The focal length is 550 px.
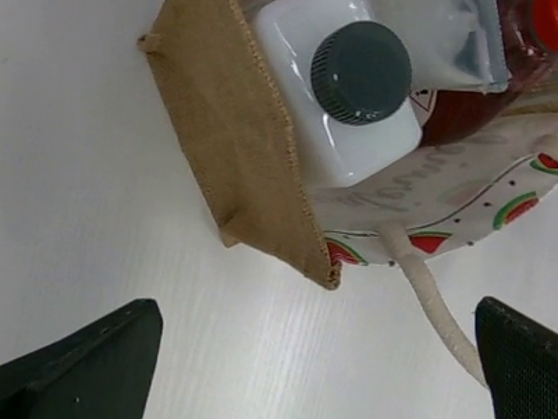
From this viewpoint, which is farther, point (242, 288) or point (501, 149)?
point (242, 288)

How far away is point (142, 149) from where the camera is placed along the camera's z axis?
1.123ft

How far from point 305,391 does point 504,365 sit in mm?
282

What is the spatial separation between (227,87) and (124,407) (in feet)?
0.55

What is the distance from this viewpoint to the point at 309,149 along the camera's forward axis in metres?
0.22

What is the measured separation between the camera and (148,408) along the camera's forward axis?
0.35m

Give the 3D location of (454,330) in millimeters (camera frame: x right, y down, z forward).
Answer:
(81, 56, 245)

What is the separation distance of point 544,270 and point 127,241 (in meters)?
0.34

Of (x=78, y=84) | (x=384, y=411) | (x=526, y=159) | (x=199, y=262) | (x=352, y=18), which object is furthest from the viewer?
(x=384, y=411)

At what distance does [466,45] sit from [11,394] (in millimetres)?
189

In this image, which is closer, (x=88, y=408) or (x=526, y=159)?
(x=88, y=408)

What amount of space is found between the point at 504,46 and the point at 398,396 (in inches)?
11.01

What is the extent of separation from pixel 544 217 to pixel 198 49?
0.33 metres

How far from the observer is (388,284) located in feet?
1.31

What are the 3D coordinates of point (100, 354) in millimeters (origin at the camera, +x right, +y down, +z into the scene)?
(-36, 30, 111)

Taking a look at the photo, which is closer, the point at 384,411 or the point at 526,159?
the point at 526,159

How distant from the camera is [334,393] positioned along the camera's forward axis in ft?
1.28

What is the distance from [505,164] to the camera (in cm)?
28.5

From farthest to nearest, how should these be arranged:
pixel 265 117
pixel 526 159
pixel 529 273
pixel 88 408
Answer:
pixel 529 273 → pixel 526 159 → pixel 265 117 → pixel 88 408

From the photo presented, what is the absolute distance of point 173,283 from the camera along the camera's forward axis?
1.151ft

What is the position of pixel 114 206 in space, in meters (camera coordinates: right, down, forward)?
(-0.100, -0.001, 0.338)

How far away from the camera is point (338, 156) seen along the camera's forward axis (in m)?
0.21

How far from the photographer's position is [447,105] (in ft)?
0.91
